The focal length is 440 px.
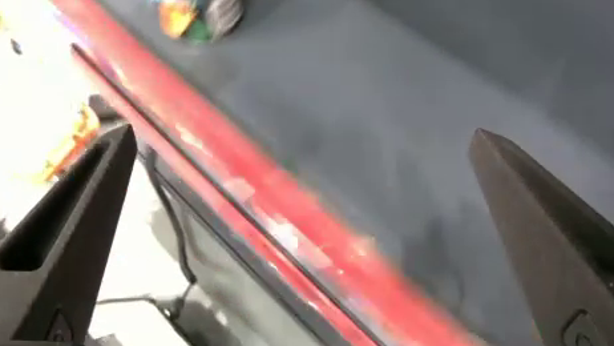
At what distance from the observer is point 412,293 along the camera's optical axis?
27.5 centimetres

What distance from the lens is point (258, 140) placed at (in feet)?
1.04

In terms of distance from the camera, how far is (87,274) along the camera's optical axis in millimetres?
89

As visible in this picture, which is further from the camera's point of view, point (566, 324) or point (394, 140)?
point (394, 140)

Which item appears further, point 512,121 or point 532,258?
point 512,121

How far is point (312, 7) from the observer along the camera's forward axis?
1.209 feet

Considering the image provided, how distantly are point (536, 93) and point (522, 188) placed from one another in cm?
26.3

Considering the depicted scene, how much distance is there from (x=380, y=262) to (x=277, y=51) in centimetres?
18.4

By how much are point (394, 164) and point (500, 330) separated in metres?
0.12

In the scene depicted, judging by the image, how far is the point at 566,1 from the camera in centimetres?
36.4

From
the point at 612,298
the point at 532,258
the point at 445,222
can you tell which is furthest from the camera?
the point at 445,222

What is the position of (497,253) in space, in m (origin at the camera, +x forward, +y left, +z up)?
(0.282, -0.117, -0.050)

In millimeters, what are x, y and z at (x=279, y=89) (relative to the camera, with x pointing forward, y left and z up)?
(335, 22, 65)

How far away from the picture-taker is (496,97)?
0.33 metres

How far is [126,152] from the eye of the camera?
0.11 m

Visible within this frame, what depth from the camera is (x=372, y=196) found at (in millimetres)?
298

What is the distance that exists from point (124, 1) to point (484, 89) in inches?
11.92

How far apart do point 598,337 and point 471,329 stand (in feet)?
0.66

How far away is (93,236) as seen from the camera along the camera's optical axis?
0.09 m

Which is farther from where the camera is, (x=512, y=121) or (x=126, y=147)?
(x=512, y=121)

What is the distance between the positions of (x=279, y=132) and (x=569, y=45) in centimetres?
23.4

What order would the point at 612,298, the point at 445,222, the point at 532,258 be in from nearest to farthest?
the point at 612,298
the point at 532,258
the point at 445,222

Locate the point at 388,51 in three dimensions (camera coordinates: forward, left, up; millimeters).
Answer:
(348, -64, 97)
